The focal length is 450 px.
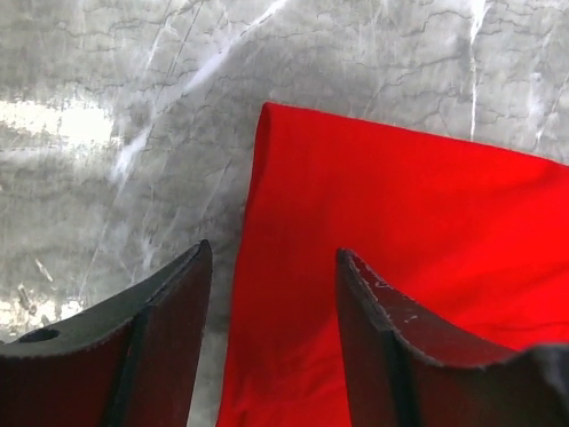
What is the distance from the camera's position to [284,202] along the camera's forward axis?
0.16m

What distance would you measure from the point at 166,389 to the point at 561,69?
0.20 m

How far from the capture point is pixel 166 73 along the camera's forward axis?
0.14 m

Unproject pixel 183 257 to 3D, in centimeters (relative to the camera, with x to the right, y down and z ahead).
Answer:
(-2.9, 1.3, 13.2)

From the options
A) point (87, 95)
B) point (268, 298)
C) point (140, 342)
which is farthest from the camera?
point (268, 298)

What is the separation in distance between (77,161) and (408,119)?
0.391 feet

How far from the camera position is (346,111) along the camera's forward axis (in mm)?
164

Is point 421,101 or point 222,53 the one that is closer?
point 222,53

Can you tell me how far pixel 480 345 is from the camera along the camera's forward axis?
71 mm

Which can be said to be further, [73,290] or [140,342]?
[73,290]

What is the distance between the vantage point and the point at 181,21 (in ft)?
0.47

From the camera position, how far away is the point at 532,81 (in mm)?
183

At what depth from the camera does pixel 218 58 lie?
5.86 inches

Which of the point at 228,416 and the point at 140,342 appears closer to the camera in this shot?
the point at 140,342

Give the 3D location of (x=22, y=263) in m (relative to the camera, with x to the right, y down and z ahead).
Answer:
(-0.085, 0.016, 0.145)

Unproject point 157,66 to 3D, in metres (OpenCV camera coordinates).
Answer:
(-0.041, -0.048, 0.144)

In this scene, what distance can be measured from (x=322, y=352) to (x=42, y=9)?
153mm

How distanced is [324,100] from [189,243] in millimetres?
70

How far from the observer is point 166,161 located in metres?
0.15

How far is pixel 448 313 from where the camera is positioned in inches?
7.37

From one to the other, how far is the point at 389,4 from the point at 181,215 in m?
0.11

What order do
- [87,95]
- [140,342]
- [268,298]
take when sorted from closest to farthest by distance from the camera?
[140,342]
[87,95]
[268,298]

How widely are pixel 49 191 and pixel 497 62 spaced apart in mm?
173
